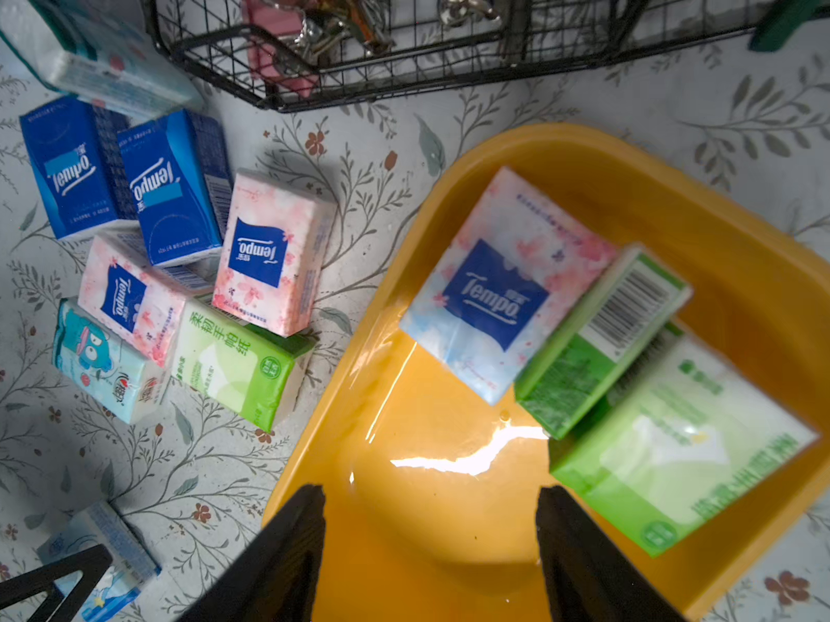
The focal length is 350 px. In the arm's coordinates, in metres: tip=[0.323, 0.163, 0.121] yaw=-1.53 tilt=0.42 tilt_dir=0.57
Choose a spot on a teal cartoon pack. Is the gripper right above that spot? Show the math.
Teal cartoon pack: at (97, 361)
Spot straight below the gripper: (479, 373)
Offset right in the picture: about -0.247 m
Offset up in the picture: about 0.000 m
Picture right, in the arm's axes = (cos(yaw), sin(yaw)) = (cos(-1.53), sin(-1.53)) = (0.041, -0.999)
Picture up, in the arm's axes = (-sin(yaw), cos(yaw)) = (0.999, 0.041)
Move = offset right * picture right + offset up * picture up = -0.247 * (0.041, -0.999) + 0.000 * (0.999, 0.041) = (-0.010, 0.247) m
Target = tip + move = (0.323, 0.163) + (-0.010, 0.247) = (0.313, 0.410) m
Length of the move = sqrt((-0.010)^2 + 0.247^2) = 0.247 m
Lined up (within 0.02 m)? 0.247 >= 0.02, so no
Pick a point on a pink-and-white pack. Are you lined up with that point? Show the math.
Pink-and-white pack: at (501, 291)
Spot straight below the gripper: (479, 373)
Offset right in the picture: about 0.014 m
Offset up in the picture: about 0.050 m
Picture right, in the arm's axes = (cos(yaw), sin(yaw)) = (cos(-1.53), sin(-1.53)) = (0.041, -0.999)
Picture up, in the arm's axes = (-sin(yaw), cos(yaw)) = (0.999, 0.041)
Move = offset right * picture right + offset up * picture up = 0.014 * (0.041, -0.999) + 0.050 * (0.999, 0.041) = (0.051, -0.012) m
Target = tip + move = (0.323, 0.163) + (0.051, -0.012) = (0.374, 0.151) m
Length of the move = sqrt(0.051^2 + (-0.012)^2) = 0.052 m
Lined up (within 0.02 m)? 0.052 >= 0.02, so no
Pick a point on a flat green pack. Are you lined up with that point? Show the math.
Flat green pack: at (685, 441)
Spot straight below the gripper: (479, 373)
Offset right in the picture: about 0.081 m
Offset up in the picture: about 0.001 m
Picture right, in the arm's axes = (cos(yaw), sin(yaw)) = (cos(-1.53), sin(-1.53)) = (0.041, -0.999)
Picture up, in the arm's axes = (-sin(yaw), cos(yaw)) = (0.999, 0.041)
Move = offset right * picture right + offset up * picture up = 0.081 * (0.041, -0.999) + 0.001 * (0.999, 0.041) = (0.004, -0.081) m
Target = tip + move = (0.323, 0.163) + (0.004, -0.081) = (0.327, 0.082) m
Length of the move = sqrt(0.004^2 + (-0.081)^2) = 0.081 m
Lined up (within 0.02 m)? 0.081 >= 0.02, so no
